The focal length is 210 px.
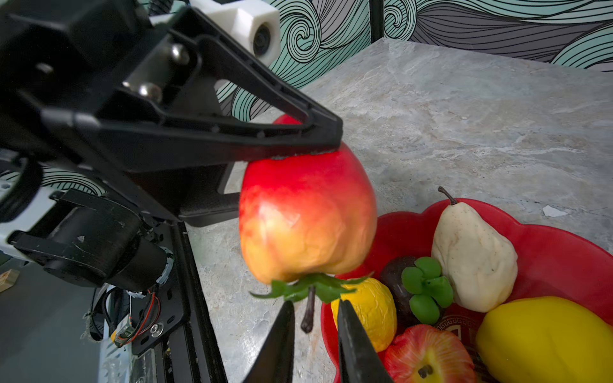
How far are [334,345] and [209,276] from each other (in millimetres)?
216

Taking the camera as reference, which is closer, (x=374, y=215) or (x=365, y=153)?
(x=374, y=215)

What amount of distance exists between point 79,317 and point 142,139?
44.3 centimetres

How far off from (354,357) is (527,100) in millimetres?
502

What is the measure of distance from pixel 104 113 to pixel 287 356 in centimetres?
8.9

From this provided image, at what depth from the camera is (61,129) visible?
0.06 metres

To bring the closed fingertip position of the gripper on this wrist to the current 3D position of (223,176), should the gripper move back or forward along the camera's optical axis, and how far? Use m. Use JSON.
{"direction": "forward", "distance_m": 0.029}

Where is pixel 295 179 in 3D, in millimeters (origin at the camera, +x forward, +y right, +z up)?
(77, -7, 3)

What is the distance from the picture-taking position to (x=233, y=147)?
0.07 meters

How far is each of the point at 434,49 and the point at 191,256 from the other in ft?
2.29

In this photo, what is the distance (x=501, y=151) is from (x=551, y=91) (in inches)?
6.72

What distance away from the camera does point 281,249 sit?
0.07 meters

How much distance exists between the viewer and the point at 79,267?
224mm

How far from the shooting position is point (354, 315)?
8.2 cm

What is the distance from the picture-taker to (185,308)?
0.28 m

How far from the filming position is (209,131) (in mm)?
73

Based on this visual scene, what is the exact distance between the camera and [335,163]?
0.08m

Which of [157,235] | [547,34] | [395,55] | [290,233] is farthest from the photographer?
[395,55]

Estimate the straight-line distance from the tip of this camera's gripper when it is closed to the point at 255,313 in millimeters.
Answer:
210

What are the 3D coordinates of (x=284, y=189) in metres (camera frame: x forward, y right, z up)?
(0.075, -0.011, 0.000)

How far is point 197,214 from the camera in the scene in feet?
0.37

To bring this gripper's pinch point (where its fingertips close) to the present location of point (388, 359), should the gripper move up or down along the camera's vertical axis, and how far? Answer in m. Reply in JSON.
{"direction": "down", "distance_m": 0.072}

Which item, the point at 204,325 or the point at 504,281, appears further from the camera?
the point at 204,325

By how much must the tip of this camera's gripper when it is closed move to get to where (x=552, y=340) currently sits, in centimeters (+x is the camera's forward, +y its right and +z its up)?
(5.2, 16.3, -4.7)

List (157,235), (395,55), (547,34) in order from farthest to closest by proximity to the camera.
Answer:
(395,55), (547,34), (157,235)

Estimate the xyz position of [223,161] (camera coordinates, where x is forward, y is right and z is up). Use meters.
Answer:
(0.079, -0.034, 0.009)

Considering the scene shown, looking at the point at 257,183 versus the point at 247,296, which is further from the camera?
the point at 247,296
